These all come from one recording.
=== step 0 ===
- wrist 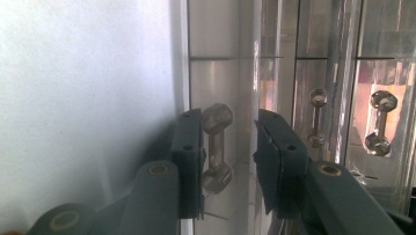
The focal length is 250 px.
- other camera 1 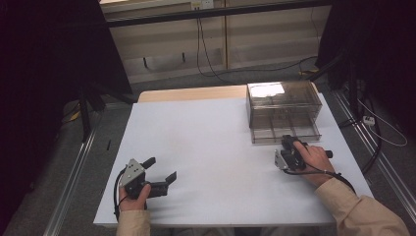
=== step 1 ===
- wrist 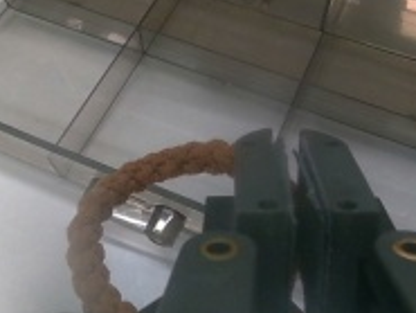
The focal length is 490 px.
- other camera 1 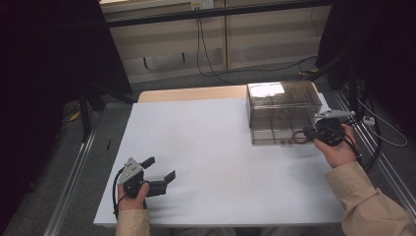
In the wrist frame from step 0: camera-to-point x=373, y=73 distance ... 14.0cm
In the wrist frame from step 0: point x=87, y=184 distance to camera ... 6.9cm
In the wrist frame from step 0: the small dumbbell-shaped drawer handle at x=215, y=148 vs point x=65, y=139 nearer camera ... point x=65, y=139
